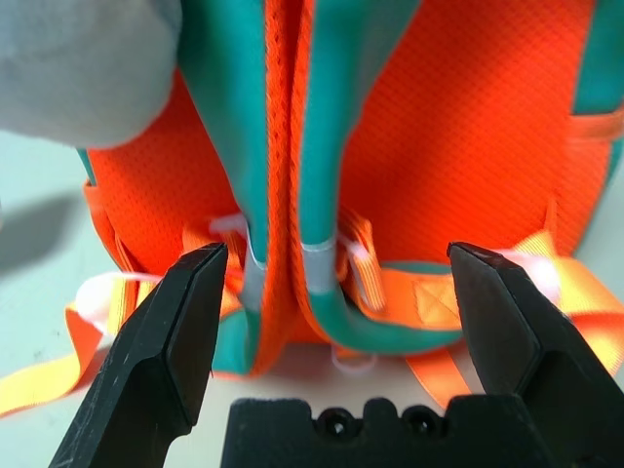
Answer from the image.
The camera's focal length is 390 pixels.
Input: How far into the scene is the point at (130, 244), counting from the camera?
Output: 19.5 cm
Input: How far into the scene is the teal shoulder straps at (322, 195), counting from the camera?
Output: 11.9 cm
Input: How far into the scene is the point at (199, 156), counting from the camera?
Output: 16.5 cm
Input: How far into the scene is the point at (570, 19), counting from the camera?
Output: 15.5 cm
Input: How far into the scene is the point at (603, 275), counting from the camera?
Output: 24.6 cm
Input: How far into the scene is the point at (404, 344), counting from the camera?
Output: 16.2 cm
